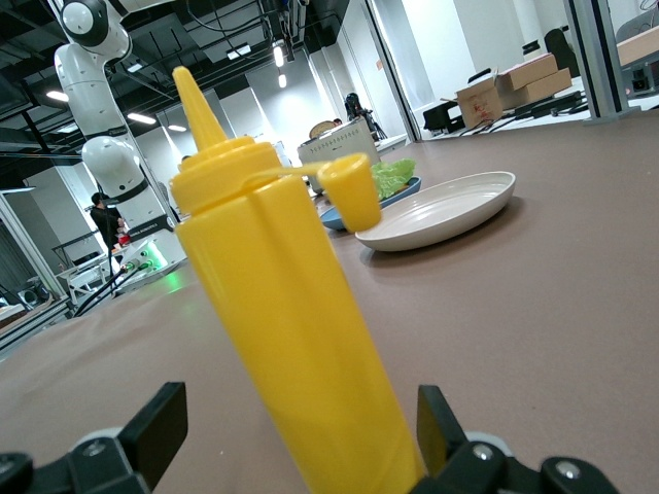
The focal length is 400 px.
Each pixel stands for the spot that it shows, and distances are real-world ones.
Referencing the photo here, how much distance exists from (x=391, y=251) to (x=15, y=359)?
784 millimetres

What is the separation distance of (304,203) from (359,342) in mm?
48

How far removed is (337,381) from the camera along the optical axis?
128 mm

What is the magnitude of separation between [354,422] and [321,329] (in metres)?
0.04

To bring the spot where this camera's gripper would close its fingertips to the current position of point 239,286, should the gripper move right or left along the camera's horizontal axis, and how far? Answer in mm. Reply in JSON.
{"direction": "left", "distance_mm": 18}

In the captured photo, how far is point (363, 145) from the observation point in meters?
1.30

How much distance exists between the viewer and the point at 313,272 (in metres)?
0.12

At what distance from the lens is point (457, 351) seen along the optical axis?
0.23 metres

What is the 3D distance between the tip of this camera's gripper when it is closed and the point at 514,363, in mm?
114

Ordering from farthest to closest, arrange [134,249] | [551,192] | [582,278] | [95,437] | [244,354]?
[134,249]
[551,192]
[582,278]
[244,354]
[95,437]

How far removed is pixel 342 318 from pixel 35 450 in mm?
378

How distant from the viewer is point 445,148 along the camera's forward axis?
3.923 feet

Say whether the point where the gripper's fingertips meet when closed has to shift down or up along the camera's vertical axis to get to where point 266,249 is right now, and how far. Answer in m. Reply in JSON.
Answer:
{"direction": "up", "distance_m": 0.060}

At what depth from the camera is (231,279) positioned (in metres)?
0.12

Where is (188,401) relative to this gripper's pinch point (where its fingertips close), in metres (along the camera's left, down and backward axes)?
(0.103, 0.063, -0.153)

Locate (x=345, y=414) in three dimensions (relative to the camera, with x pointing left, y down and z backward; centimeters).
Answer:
(-0.4, 5.5, -13.1)

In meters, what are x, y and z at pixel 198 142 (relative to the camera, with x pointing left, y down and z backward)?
(0.043, -0.034, -0.128)

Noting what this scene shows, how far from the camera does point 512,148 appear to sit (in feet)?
2.50

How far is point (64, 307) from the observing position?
1.82 meters

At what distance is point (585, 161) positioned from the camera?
19.42 inches

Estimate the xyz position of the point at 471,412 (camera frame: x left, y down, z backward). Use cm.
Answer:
(-6.6, 7.7, -18.7)

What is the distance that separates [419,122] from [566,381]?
1.76m

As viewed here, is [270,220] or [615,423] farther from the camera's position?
[615,423]

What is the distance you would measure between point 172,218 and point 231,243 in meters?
1.18

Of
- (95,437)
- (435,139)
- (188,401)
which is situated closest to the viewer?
(95,437)

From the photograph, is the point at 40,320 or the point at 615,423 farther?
the point at 40,320

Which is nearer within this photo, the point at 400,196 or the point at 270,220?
the point at 270,220
